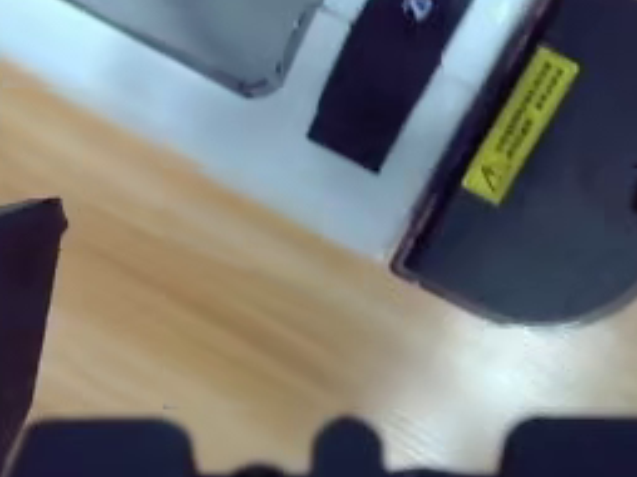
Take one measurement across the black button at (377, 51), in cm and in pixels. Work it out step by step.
Real size ≈ 2.0 cm
Opposite edges: (347, 36), (430, 77)
Size in the image = √((430 - 347)² + (77 - 36)²) = 93 px
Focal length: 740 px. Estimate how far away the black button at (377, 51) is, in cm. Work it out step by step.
Distance = focal length · real size / size in the image = 740 · 2.0 / 93 = 15.9 cm
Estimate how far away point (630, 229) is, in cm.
21.4
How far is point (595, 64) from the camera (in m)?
0.209
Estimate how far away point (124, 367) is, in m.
0.416
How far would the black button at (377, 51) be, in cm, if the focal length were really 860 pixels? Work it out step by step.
Distance = focal length · real size / size in the image = 860 · 2.0 / 93 = 18.5 cm
